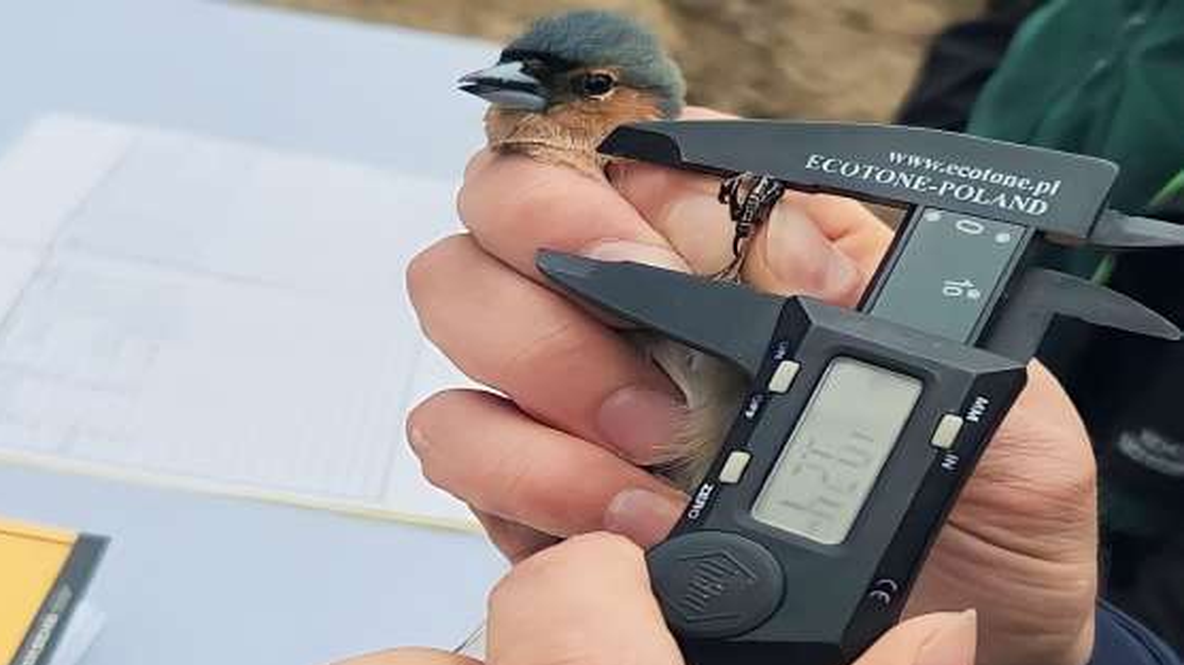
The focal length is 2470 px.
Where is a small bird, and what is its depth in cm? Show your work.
Position in the image: (570, 130)
Opposite edges: (549, 20), (711, 462)
Size in pixels = sqrt((711 - 549)**2 + (462 - 20)**2) = 471 px
Physical size ~ 6.0 cm
Depth = focal length * physical size / size in pixels = 2470 * 6.0 / 471 = 31.5 cm
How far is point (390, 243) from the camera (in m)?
0.403
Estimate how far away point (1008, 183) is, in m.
0.251
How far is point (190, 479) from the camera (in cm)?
34.2
